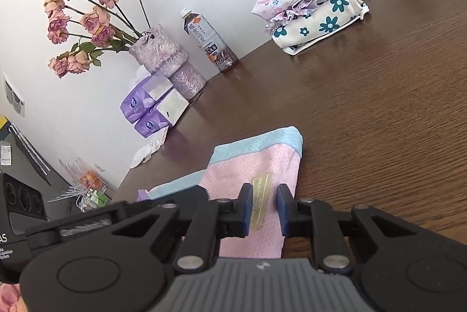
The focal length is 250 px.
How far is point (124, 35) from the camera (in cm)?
59.5
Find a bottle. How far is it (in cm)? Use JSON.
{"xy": [215, 47], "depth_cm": 63.5}
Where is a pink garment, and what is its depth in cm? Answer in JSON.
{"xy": [222, 179], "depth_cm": 19.1}
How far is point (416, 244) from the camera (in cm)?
5.6
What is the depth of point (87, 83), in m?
0.959
